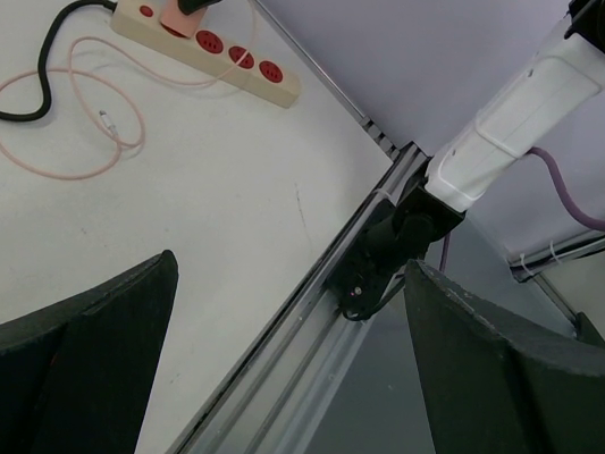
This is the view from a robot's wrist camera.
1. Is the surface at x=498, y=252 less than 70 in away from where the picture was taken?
Yes.
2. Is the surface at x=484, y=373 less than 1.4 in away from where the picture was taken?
No.
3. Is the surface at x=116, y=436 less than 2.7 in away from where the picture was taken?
No.
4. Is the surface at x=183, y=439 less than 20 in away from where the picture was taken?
Yes.
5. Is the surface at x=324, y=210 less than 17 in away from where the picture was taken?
No.
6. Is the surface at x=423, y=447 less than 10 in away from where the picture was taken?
No.
